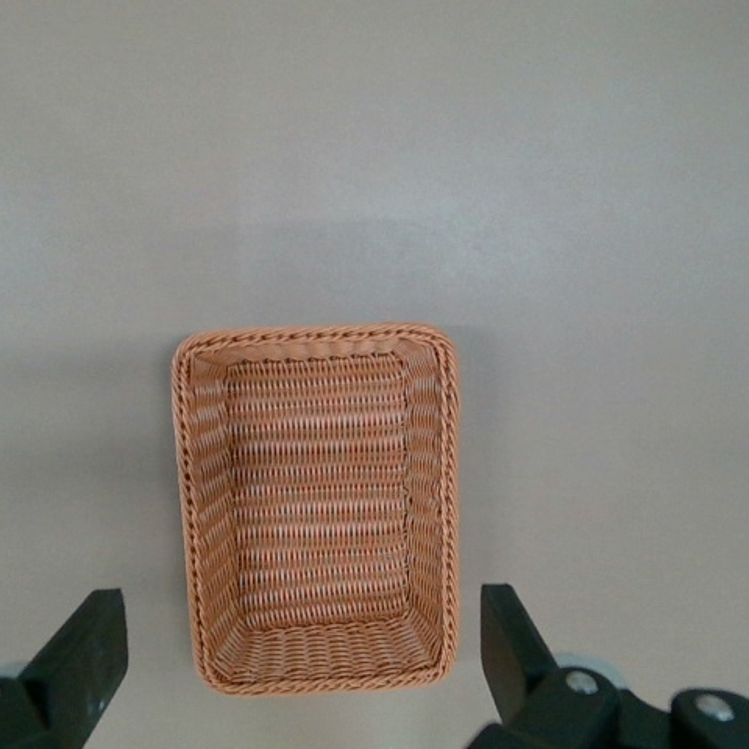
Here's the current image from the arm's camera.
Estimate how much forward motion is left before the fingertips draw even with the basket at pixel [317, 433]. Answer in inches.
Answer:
16.2 in
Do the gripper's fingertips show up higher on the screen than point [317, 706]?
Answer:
yes
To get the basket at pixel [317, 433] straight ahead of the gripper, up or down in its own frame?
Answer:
down
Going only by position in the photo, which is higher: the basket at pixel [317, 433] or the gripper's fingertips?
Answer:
the basket at pixel [317, 433]
